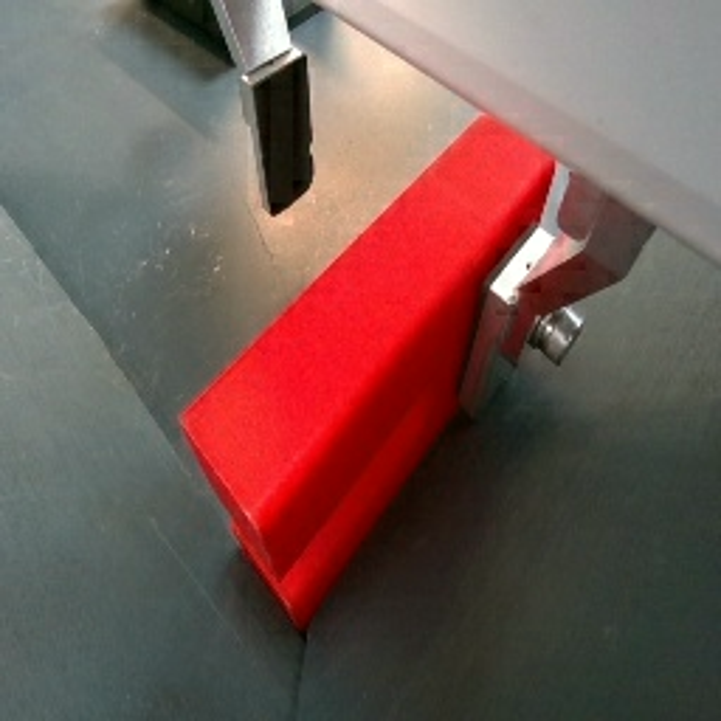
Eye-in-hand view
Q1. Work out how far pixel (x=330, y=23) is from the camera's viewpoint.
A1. I'd estimate 28.6 centimetres.

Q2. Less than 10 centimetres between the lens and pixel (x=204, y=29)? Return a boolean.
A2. false

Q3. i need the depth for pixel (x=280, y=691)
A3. 9.8 centimetres or so.

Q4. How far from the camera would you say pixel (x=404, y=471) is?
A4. Close to 11.8 centimetres.

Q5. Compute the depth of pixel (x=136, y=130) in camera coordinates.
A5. I'd say 23.6 centimetres.

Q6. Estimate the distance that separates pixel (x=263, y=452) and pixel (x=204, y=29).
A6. It's about 27.1 centimetres.

